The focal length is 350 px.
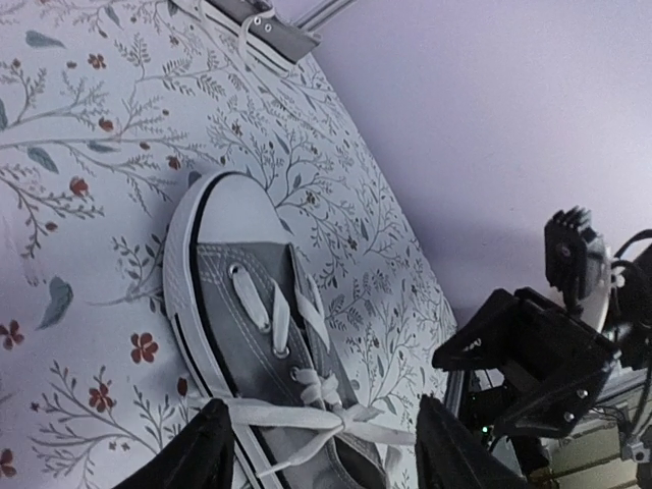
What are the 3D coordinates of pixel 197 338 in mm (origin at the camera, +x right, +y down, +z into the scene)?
(-62, 49, 161)

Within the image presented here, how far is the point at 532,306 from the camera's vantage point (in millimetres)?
227

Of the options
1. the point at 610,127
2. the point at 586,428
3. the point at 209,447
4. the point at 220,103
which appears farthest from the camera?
the point at 586,428

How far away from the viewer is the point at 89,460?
10.5cm

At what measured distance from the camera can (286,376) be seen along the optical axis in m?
0.176

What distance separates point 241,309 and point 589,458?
5376 mm

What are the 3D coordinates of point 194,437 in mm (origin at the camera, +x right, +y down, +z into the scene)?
(-30, 47, 69)

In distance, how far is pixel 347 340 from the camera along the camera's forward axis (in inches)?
12.03

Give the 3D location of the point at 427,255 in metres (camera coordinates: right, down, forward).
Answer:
(0.207, 0.031, 0.665)

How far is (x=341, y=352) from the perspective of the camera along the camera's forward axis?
0.951 feet

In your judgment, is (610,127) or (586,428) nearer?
(610,127)

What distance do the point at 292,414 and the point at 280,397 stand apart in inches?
0.77

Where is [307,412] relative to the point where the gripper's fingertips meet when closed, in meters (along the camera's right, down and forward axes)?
(-0.008, 0.032, 0.061)

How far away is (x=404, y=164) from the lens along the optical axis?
0.643 metres

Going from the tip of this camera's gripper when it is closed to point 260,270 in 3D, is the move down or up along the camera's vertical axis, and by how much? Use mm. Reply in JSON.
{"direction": "up", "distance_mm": 35}

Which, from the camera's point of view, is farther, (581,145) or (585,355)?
(581,145)

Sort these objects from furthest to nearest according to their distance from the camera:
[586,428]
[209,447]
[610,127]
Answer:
[586,428] → [610,127] → [209,447]

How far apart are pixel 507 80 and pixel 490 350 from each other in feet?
1.702

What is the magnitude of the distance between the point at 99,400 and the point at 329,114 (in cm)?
50.4

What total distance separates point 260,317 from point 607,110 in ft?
2.232

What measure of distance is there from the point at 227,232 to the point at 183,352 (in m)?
0.069

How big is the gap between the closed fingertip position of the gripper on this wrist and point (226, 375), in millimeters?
83

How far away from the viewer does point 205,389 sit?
16.4 cm

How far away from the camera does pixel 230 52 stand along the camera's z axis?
0.358 metres

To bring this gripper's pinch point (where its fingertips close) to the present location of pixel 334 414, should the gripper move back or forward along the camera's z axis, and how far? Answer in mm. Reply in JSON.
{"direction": "forward", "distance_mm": 68}

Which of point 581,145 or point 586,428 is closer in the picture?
point 581,145

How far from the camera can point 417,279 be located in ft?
1.750
